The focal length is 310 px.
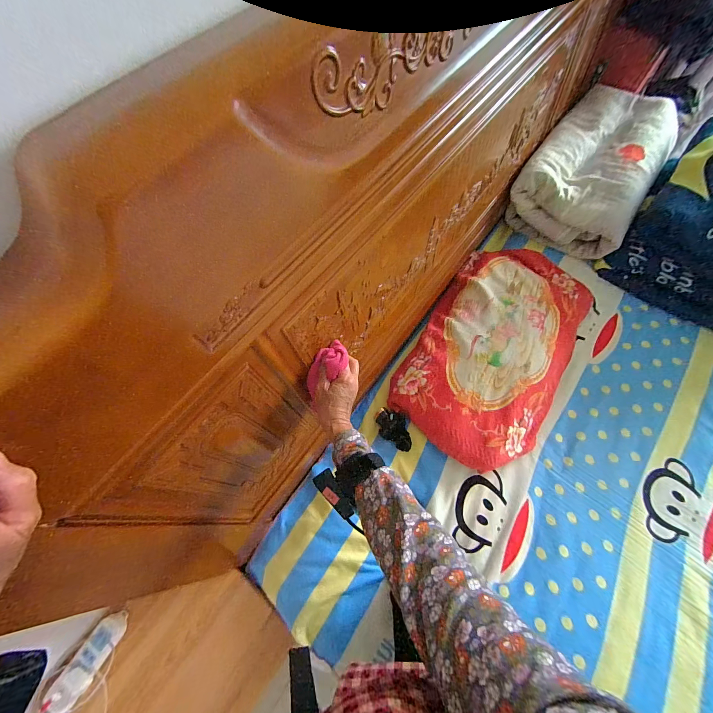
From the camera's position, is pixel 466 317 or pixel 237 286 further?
pixel 466 317

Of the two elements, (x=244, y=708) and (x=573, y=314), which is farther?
(x=573, y=314)

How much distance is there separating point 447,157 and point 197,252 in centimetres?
47.1

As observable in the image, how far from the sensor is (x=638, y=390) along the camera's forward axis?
0.813m

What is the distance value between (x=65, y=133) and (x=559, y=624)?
1007 mm

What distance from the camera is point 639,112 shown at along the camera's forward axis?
96.2 centimetres

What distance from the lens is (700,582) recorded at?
2.137 ft

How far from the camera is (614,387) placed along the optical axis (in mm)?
827

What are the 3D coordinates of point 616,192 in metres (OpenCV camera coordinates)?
(0.726, -0.456, 0.855)

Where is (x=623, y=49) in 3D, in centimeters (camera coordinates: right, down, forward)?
(85.2, -97.9, 97.6)

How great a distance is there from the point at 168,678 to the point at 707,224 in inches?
63.32

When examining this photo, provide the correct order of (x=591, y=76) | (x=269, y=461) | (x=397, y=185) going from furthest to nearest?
1. (x=591, y=76)
2. (x=269, y=461)
3. (x=397, y=185)

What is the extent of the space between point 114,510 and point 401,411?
0.585 m

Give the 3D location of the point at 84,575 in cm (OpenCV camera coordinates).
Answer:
(-29.9, 24.0, 33.7)

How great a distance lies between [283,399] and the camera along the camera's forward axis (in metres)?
0.492

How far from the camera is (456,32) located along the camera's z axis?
1.255 feet

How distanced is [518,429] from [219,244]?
752mm

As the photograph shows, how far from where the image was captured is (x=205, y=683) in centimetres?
64.5

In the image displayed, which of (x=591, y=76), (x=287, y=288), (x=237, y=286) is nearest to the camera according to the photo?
(x=237, y=286)

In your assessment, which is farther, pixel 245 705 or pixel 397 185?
pixel 245 705

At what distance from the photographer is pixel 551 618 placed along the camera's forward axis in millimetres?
625

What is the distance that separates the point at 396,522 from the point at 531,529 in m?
0.538

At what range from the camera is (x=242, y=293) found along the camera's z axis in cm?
31.6
